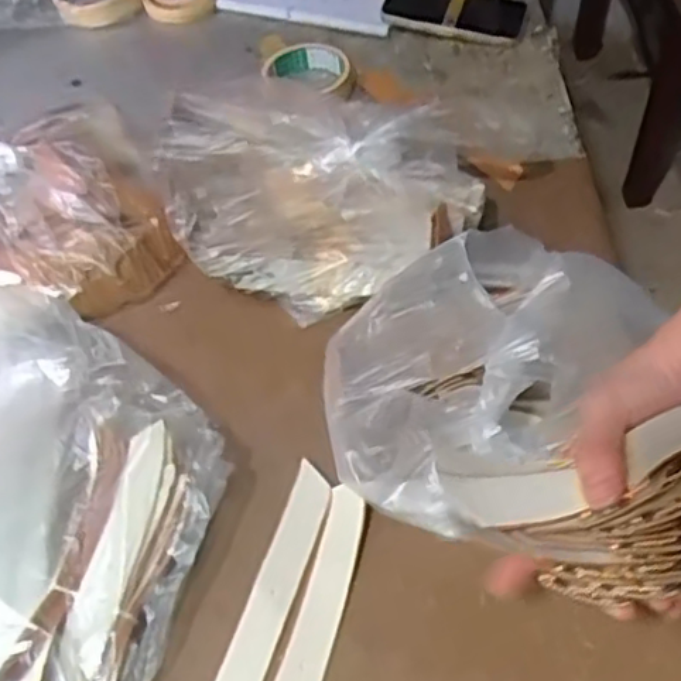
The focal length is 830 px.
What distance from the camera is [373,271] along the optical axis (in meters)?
0.71

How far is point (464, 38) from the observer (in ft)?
3.10

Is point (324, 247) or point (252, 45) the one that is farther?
point (252, 45)

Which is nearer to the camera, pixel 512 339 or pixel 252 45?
pixel 512 339

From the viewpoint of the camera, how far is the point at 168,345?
0.70m

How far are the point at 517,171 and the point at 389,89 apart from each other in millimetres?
217

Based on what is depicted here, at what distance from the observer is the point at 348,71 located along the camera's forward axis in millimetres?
878

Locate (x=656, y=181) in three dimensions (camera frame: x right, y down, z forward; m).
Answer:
(0.649, -0.324, 1.706)

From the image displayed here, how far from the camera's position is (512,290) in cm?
64.7

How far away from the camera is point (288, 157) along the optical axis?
0.75 metres

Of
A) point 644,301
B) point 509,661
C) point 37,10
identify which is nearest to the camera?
point 509,661

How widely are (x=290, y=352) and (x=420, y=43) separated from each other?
439mm

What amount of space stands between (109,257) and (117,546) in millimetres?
274

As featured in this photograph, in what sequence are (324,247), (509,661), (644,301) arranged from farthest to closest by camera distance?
(324,247) > (644,301) > (509,661)

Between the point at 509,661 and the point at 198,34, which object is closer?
the point at 509,661

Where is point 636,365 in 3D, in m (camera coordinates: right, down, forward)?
(0.157, 0.013, 0.433)

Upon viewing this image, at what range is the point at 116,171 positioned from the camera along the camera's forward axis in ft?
2.62

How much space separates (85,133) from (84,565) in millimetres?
414

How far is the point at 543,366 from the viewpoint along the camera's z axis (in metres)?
0.54

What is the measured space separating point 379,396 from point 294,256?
0.19m

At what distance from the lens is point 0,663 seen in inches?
19.81

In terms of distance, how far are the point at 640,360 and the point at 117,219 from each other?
47.3 cm

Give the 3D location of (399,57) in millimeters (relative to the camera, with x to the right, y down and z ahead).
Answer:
(66, -312, 947)
